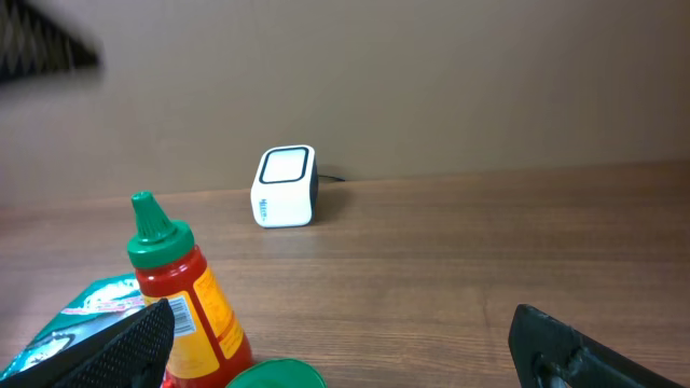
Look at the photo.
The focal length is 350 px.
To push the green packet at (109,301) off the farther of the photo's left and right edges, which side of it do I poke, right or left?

Left

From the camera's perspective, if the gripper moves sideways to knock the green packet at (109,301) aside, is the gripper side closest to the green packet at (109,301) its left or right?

Left

